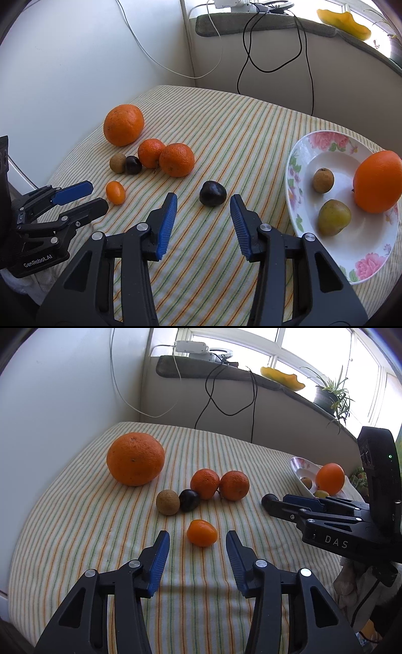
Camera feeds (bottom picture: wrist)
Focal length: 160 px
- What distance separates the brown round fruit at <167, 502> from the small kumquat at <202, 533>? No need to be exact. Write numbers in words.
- four centimetres
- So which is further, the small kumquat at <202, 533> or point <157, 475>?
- point <157, 475>
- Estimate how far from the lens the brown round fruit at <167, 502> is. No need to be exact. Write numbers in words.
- fifteen centimetres
